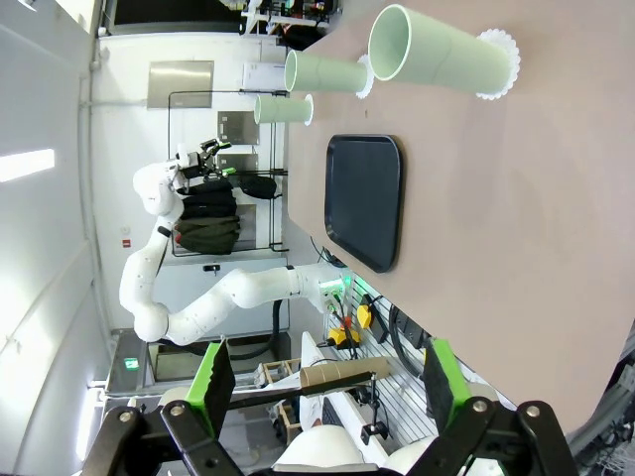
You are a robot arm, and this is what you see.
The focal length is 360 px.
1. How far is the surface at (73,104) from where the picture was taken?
2.94 m
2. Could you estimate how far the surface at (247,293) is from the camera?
1.09 m
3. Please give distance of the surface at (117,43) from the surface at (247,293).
3.99 m
